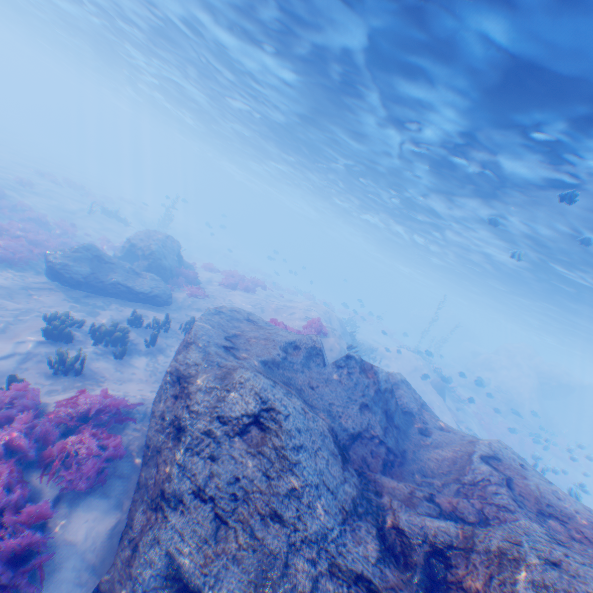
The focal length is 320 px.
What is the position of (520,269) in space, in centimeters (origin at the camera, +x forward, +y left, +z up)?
(2307, -1635, 194)

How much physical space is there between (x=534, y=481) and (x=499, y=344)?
41.8 metres

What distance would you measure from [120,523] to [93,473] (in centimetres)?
103

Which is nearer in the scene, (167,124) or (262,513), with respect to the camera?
(262,513)

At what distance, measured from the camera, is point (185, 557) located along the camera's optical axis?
15.1 ft

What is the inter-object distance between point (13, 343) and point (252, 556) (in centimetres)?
926

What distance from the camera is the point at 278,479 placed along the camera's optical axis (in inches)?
203

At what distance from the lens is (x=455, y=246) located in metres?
26.8

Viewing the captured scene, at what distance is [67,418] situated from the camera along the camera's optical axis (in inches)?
268

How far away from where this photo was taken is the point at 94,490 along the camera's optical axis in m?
6.08

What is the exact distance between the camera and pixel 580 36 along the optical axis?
261 inches

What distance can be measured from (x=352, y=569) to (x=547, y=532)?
9.75 feet

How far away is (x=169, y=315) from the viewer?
1507 cm

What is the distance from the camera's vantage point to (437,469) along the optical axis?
25.2 ft

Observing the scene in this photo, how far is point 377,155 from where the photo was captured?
59.3 feet

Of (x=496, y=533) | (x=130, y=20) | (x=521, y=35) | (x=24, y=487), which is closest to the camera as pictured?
(x=496, y=533)

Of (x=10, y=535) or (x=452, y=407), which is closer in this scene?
(x=10, y=535)

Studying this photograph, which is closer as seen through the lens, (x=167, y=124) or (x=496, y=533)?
(x=496, y=533)

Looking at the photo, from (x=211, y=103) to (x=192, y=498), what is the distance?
29.3 m

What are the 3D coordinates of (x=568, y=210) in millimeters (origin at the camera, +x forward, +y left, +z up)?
(12735, -10950, 3444)

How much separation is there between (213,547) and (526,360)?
43.6m

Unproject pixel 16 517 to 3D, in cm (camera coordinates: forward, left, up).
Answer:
(499, 435, -344)

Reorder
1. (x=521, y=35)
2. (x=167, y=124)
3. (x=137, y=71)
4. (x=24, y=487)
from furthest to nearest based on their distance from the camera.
(x=167, y=124)
(x=137, y=71)
(x=521, y=35)
(x=24, y=487)
